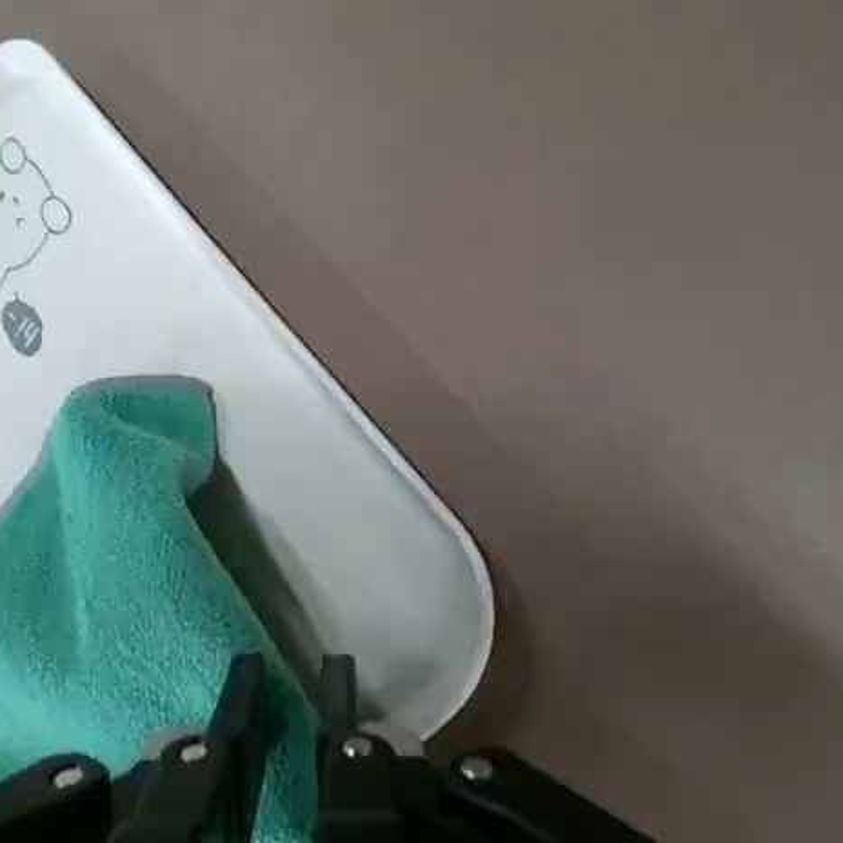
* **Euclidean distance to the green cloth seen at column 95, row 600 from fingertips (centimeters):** 6.1
